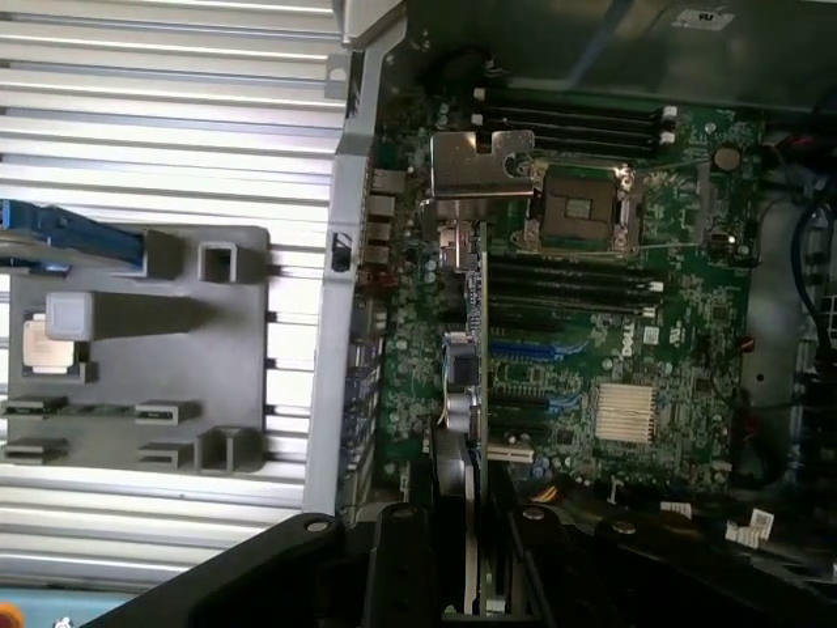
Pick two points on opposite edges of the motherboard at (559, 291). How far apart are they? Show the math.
Physical size ≈ 28.6 cm
Endpoints: (387, 288), (746, 295)
Size in pixels = √((746 − 387)² + (295 − 288)²) = 359 px
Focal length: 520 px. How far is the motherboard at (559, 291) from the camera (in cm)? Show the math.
Distance = focal length × physical size / size in pixels = 520 × 28.6 / 359 = 41.4 cm
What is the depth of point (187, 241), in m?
0.433
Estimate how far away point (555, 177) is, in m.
0.405
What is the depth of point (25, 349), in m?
0.420
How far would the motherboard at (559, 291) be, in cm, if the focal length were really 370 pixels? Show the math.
Distance = focal length × physical size / size in pixels = 370 × 28.6 / 359 = 29.5 cm
